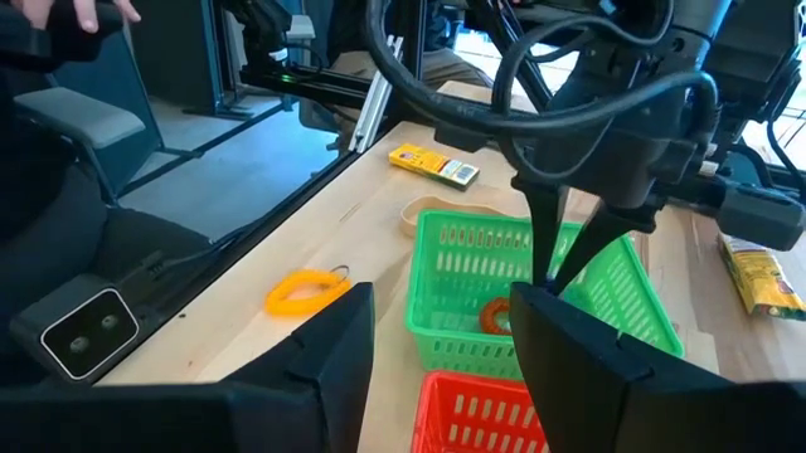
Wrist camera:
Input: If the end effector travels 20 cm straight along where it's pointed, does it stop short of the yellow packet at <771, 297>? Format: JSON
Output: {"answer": false}
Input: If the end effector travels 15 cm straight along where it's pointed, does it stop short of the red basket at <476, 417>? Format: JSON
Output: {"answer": false}
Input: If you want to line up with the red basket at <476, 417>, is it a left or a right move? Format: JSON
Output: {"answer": "right"}
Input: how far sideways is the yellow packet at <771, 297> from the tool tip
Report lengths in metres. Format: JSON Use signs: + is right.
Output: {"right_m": 0.259}
